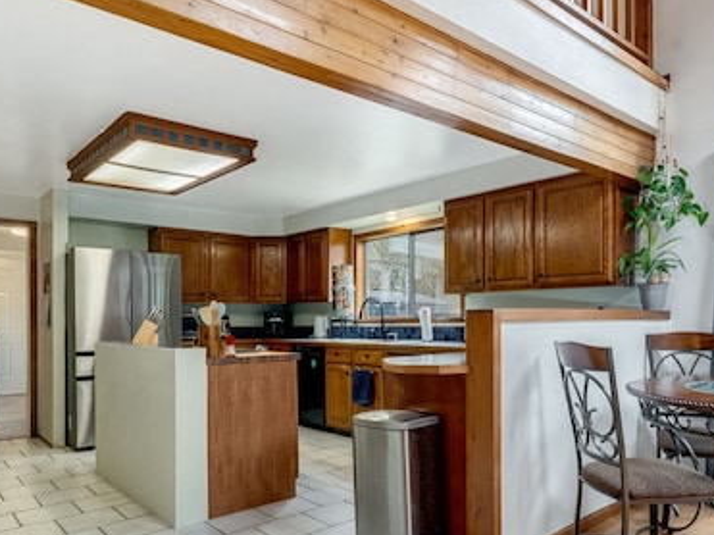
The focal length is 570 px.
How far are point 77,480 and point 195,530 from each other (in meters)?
1.53

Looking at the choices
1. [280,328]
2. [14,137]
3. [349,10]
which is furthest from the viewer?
[280,328]

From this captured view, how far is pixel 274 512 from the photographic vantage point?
3.22 m

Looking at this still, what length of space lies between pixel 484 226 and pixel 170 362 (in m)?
2.70

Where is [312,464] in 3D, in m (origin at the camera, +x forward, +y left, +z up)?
(4.33, 0.34, -1.53)

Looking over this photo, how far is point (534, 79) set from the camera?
289 cm

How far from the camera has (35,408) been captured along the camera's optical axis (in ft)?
19.1

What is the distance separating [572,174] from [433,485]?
251 centimetres

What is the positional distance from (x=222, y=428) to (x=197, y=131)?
187 cm

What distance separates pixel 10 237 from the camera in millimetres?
8290

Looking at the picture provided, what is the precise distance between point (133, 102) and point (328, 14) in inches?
69.6

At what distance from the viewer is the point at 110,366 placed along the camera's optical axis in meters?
3.94

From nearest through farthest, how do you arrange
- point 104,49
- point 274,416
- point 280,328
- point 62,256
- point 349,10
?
point 349,10 < point 104,49 < point 274,416 < point 62,256 < point 280,328

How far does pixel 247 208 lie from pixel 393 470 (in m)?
4.55

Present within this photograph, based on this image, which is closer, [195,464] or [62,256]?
[195,464]

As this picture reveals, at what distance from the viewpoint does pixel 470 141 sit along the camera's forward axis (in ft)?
13.3

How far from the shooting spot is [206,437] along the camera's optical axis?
3.17 m

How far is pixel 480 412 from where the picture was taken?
7.81 ft

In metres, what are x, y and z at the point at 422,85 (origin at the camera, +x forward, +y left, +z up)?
(2.41, -0.27, 0.72)

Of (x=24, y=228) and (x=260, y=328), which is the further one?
(x=260, y=328)

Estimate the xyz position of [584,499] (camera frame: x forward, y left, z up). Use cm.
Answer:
(282, -120, -122)

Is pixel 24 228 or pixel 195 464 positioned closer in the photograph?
pixel 195 464

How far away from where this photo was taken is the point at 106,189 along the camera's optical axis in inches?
222
